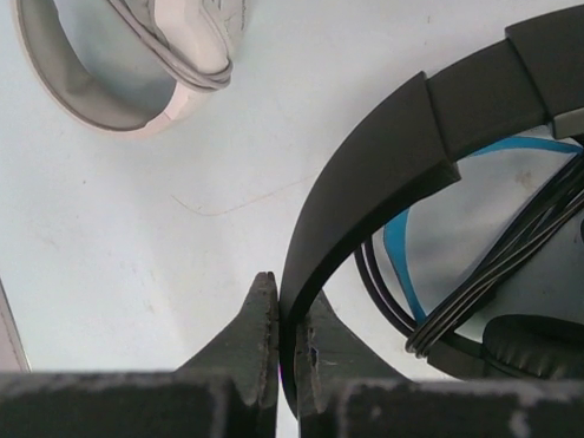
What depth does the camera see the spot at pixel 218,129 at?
About 41.0cm
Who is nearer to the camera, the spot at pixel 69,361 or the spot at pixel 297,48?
The spot at pixel 297,48
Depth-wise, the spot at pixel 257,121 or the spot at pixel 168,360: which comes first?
The spot at pixel 257,121
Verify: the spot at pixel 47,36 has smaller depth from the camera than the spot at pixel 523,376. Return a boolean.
False
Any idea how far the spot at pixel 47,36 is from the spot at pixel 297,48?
About 19.9cm
